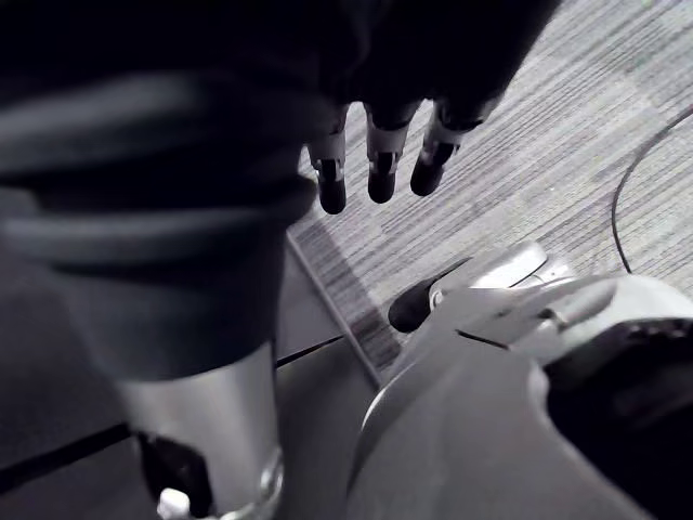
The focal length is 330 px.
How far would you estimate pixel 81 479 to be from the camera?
0.105 m

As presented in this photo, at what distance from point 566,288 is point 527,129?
0.545m

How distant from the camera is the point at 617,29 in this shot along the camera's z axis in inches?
20.83

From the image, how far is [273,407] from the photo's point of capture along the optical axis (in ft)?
0.248

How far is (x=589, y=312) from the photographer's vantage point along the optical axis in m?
0.126

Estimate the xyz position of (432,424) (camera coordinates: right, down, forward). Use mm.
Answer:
(34, 55, 118)

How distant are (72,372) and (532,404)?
162 mm

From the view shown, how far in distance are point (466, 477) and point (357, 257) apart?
560 millimetres

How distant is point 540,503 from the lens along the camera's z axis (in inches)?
2.89

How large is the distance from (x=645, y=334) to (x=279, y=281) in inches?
4.96

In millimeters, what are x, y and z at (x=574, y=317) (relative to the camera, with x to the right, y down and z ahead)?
(92, 18, 127)

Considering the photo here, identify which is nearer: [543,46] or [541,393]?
[541,393]

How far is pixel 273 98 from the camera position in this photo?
4.6cm

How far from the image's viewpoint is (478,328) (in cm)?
16.0

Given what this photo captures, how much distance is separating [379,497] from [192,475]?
72mm

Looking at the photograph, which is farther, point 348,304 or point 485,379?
point 348,304

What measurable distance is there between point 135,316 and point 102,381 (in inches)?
4.27

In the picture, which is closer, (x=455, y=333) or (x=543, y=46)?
(x=455, y=333)

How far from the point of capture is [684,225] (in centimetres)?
50.6

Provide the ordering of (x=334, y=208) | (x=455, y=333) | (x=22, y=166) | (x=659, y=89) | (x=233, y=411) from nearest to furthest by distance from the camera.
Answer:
(x=22, y=166), (x=233, y=411), (x=455, y=333), (x=334, y=208), (x=659, y=89)

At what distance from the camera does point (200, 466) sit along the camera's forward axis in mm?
67

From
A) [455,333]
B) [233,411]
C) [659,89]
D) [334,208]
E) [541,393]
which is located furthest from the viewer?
[659,89]

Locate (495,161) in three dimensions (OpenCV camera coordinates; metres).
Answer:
(0.281, -0.197, 0.583)
